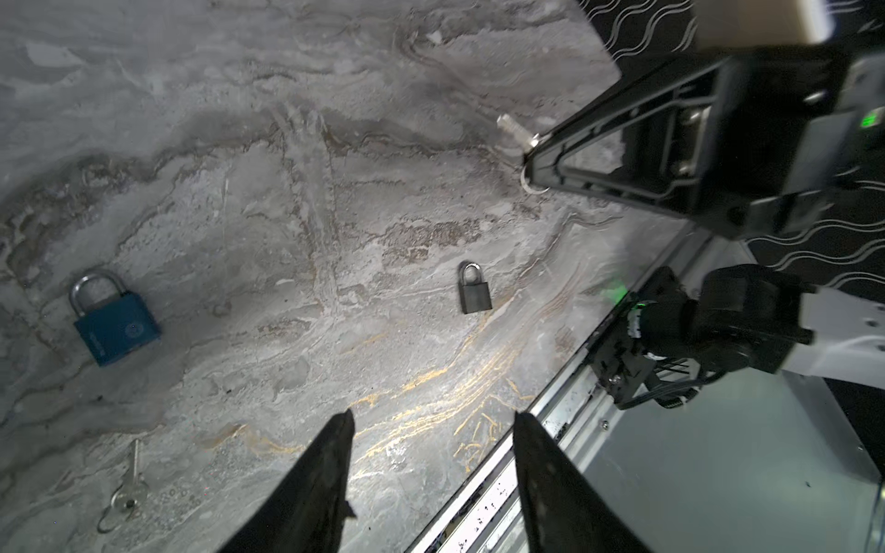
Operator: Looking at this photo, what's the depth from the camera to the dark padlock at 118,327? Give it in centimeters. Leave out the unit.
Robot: 22.0
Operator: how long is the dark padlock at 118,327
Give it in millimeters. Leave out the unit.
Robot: 67
